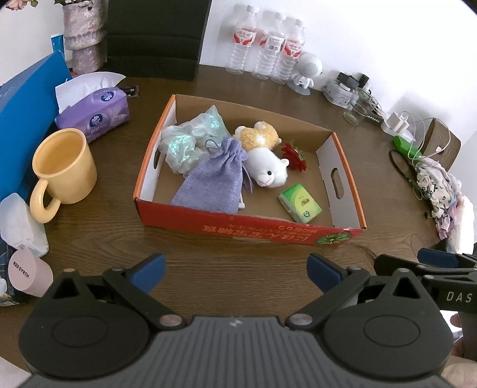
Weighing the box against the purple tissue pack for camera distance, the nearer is the purple tissue pack.
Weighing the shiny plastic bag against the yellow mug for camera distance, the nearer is the yellow mug.
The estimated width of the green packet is 66 mm.
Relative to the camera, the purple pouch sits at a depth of 321 mm.
